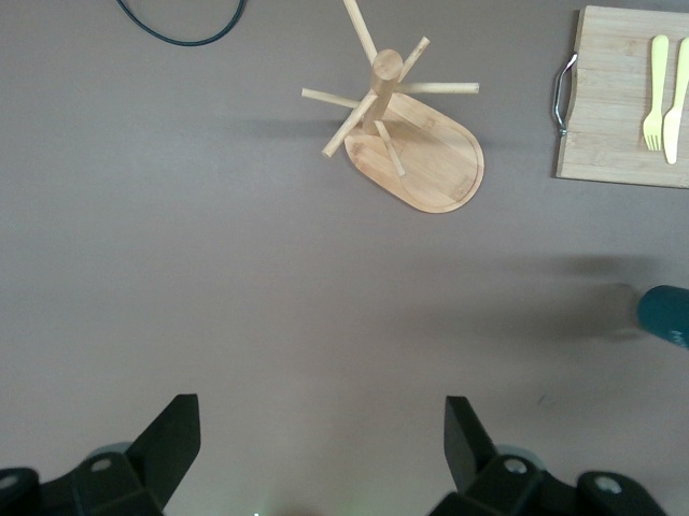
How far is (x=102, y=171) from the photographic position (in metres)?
0.632

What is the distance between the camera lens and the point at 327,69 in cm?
61.2

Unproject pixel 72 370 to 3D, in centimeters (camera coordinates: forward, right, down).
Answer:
(67.5, -44.9, 17.6)

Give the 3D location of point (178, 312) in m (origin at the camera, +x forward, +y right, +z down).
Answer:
(0.662, -0.270, 0.079)

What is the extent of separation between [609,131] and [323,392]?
0.591 meters

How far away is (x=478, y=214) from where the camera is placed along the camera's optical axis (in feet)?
2.101

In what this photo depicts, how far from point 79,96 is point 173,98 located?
14.2cm

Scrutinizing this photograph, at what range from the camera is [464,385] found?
0.679m

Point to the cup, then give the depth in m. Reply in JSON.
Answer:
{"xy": [665, 316], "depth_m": 0.582}

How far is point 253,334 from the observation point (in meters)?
0.667

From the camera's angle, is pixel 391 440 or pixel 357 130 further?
pixel 391 440

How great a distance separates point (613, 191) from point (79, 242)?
2.724 feet

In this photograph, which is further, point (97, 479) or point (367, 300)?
point (367, 300)

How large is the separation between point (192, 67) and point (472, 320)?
576mm

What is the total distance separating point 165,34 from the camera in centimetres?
60.6

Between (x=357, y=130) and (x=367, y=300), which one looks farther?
(x=367, y=300)

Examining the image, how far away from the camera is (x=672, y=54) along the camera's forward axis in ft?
1.933

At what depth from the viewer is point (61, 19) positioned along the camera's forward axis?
603 mm
